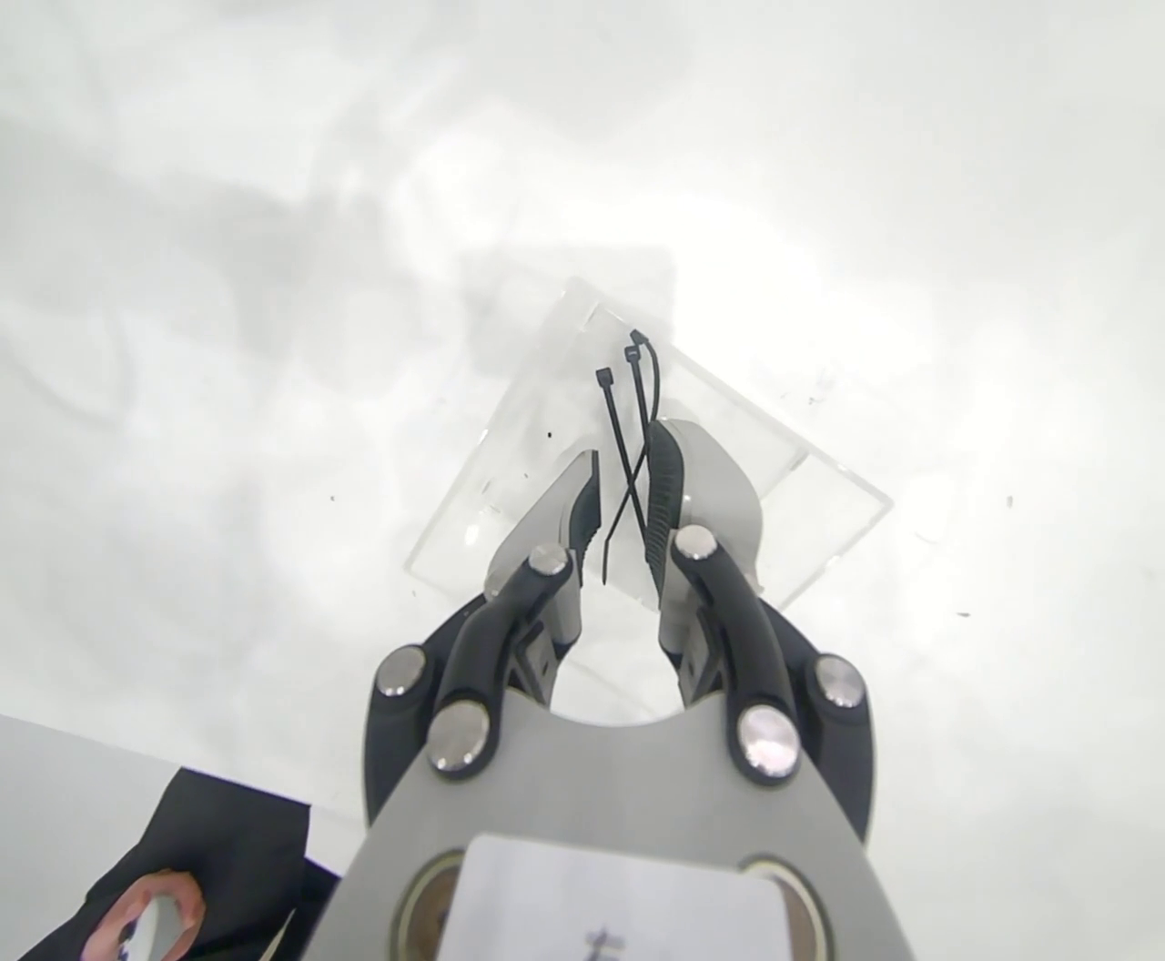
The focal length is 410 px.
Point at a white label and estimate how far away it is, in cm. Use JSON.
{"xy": [528, 899], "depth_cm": 4.4}
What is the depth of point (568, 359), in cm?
13.3
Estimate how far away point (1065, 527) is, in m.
0.140
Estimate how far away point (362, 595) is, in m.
0.168
